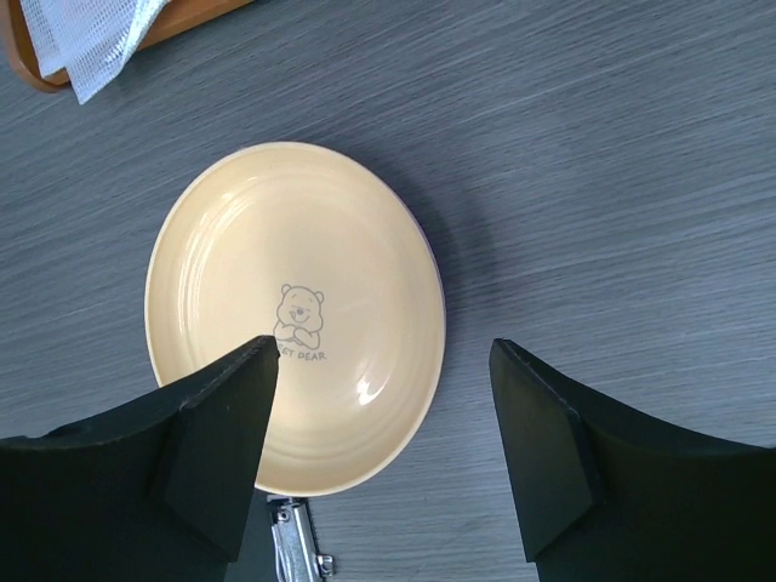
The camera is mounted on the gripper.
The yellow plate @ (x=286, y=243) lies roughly 6.1in from the fingertips.
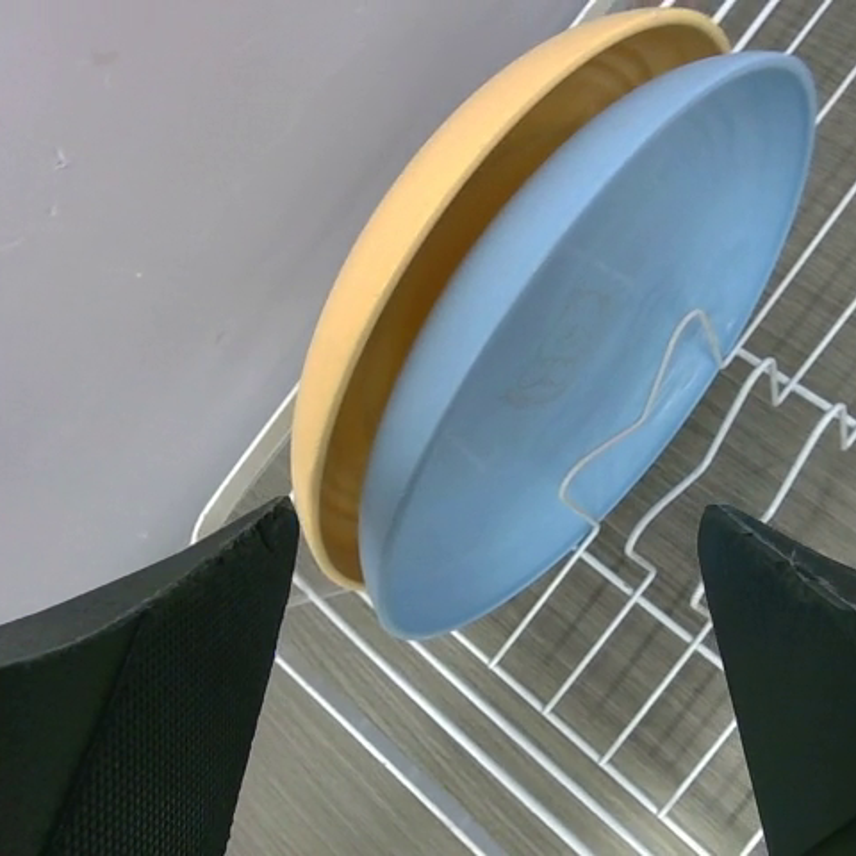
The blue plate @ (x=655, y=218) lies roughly 4.2in from the fingertips.
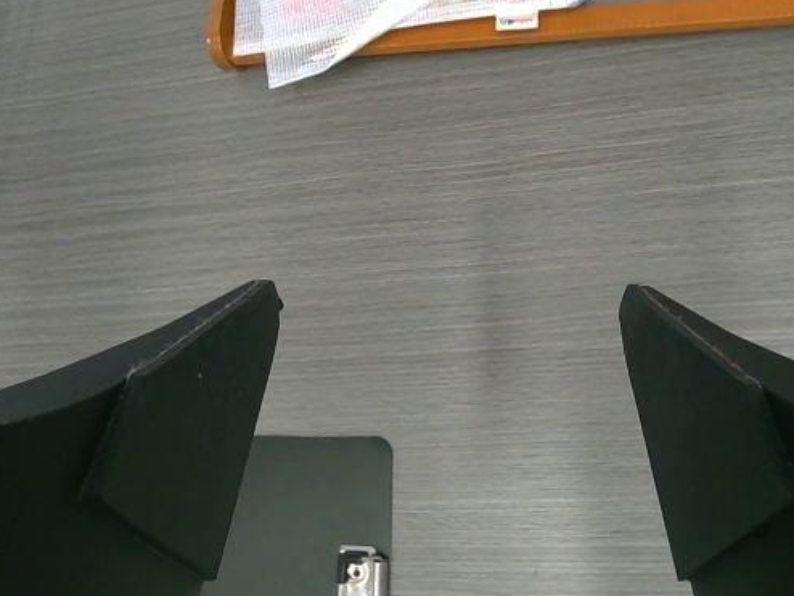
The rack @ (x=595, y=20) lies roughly 11.5in from the fingertips.
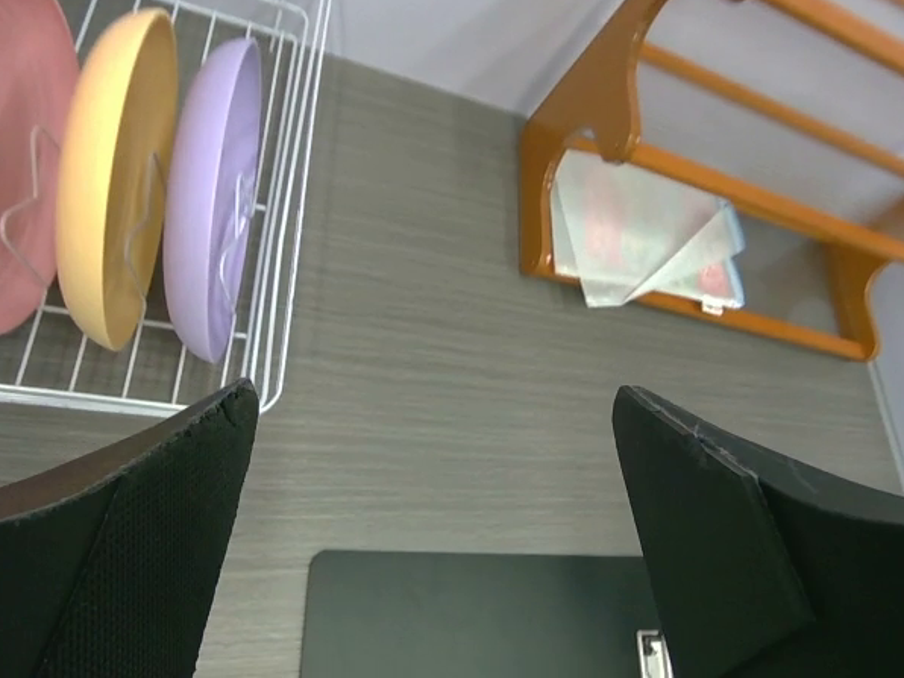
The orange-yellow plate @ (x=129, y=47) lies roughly 9.9in from the fingertips.
